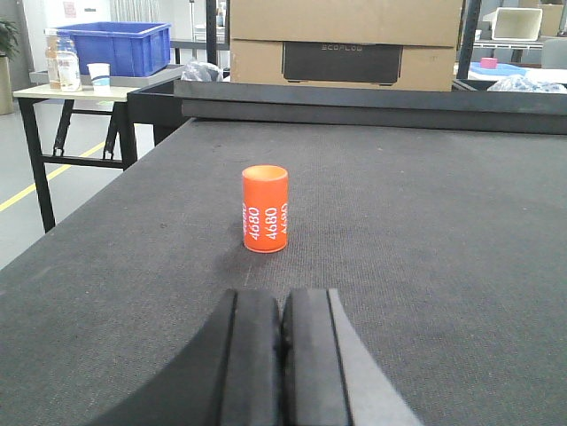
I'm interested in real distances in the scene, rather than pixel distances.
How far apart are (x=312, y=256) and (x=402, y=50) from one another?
2.035ft

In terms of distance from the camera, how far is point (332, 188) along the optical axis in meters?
0.609

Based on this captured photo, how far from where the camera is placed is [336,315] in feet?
0.322

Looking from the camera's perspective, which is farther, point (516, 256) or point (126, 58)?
point (126, 58)

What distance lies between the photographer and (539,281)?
41.1 centimetres

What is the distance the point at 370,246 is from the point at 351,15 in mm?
590

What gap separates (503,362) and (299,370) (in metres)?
0.292

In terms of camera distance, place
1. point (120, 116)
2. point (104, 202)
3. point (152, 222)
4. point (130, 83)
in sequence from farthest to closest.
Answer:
point (130, 83)
point (120, 116)
point (104, 202)
point (152, 222)

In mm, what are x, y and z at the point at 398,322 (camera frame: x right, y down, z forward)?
(96, 101, 349)

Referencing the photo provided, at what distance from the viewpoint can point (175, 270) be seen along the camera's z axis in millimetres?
410

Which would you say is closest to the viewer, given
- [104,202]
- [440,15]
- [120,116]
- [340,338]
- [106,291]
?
[340,338]

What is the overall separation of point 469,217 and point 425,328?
0.236m

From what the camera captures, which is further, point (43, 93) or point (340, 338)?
point (43, 93)

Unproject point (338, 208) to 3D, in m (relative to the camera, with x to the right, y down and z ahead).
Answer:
(0.078, 0.017, 0.548)

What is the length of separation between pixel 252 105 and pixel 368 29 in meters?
0.277

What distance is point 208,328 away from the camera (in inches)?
3.68

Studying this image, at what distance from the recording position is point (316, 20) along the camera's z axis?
0.888 m

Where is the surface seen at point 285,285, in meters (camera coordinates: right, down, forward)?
(0.008, 0.080, 0.391)

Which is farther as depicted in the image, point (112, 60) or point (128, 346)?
point (112, 60)

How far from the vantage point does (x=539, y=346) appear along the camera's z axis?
32.9 centimetres

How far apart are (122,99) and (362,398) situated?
1.428m

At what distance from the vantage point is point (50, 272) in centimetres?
40.9

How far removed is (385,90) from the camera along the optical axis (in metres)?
0.902
